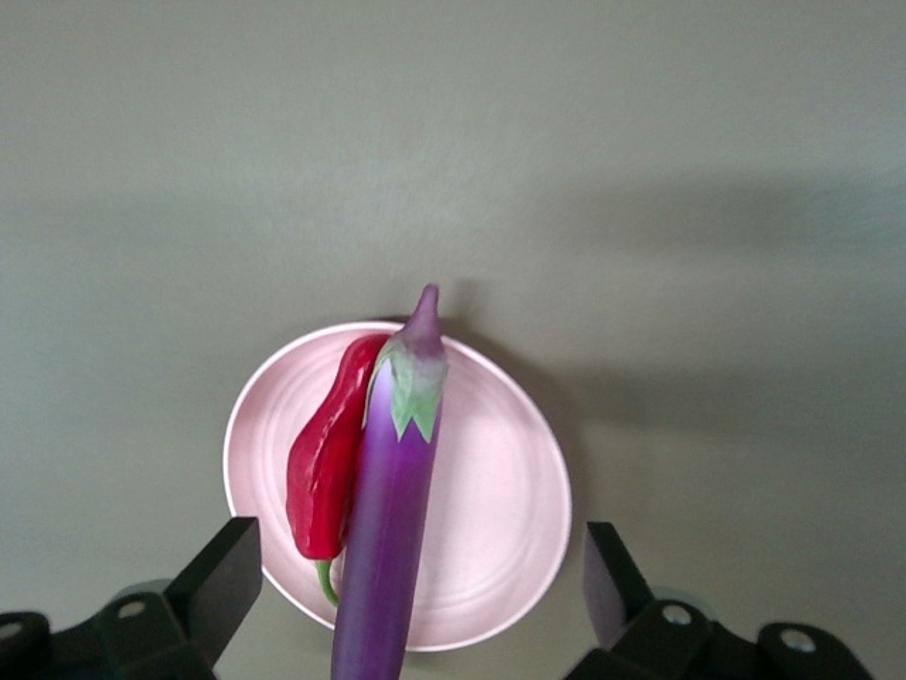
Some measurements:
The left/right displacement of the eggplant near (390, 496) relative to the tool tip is 2.2 cm left.
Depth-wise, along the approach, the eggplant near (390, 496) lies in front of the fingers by 9.5 cm.
